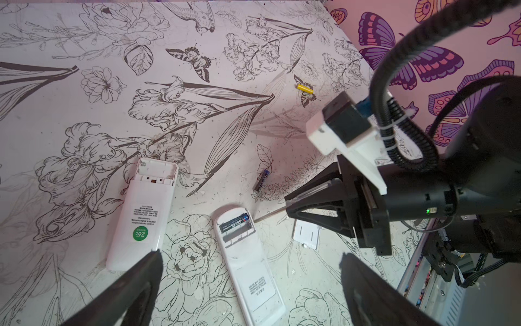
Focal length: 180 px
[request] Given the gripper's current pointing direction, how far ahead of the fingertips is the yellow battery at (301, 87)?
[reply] 40.7cm
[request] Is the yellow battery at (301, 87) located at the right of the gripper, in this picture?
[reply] yes
